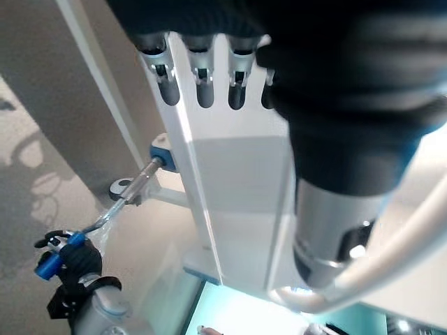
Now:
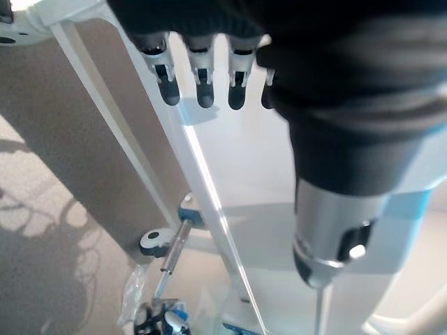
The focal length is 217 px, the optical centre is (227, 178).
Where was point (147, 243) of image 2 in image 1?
[116, 189]
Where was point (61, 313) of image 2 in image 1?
[21, 244]
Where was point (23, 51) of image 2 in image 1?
out of view
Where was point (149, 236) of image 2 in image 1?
[119, 183]
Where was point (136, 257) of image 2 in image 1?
[105, 202]
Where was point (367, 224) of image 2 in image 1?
on the gripper
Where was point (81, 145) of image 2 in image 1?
[48, 70]
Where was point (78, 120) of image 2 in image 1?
[47, 41]
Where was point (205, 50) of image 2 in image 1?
on the gripper
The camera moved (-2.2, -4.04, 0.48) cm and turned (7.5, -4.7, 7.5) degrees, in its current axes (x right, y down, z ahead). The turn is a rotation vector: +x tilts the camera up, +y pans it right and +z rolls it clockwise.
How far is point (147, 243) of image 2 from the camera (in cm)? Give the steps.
Same point in image 1: (116, 189)
Lens distortion: small
With the camera's turn undone = (116, 189) rotated by (-7.5, 4.7, -7.5) degrees = (140, 230)
Shift in y = 230 − 243 = -13 px
Pixels from centre = 230 − 178 = 52 px
Depth = (focal length × move down − pixels from centre × move ahead) ÷ shift = (217 × (-4.04) − 52 × 0.48) ÷ (-13) = (-876.68 − 24.96) ÷ (-13) = -901.64 ÷ (-13) = 69.4 cm
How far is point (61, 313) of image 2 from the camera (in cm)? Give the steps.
Same point in image 1: (21, 244)
Lens distortion: small
With the camera's turn undone = (21, 244) rotated by (-7.5, 4.7, -7.5) degrees = (54, 296)
Shift in y = 296 − 313 = -17 px
Pixels from centre = 296 − 178 = 118 px
Depth = (focal length × move down − pixels from centre × move ahead) ÷ shift = (217 × (-4.04) − 118 × 0.48) ÷ (-17) = (-876.68 − 56.64) ÷ (-17) = -933.32 ÷ (-17) = 54.9 cm
